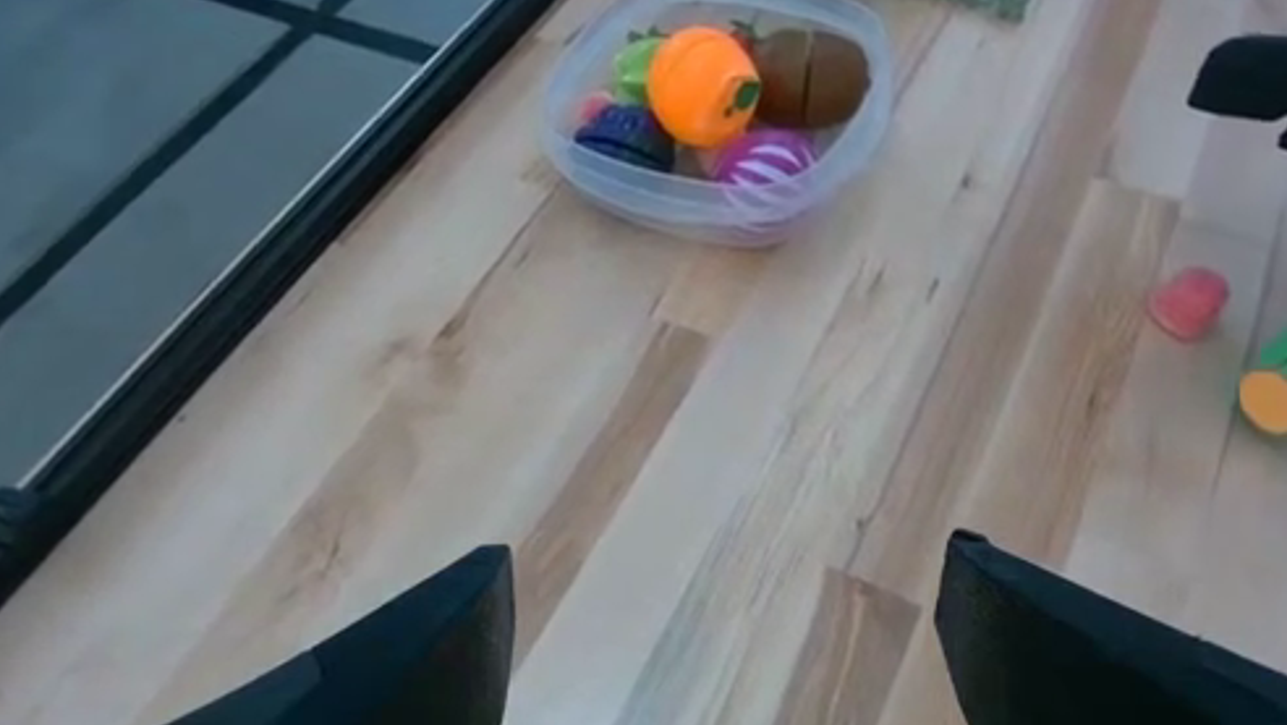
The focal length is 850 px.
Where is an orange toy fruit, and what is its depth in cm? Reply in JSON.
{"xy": [704, 82], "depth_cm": 40.0}
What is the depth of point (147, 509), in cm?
39.7
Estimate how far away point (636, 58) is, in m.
0.449
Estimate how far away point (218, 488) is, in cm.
39.9
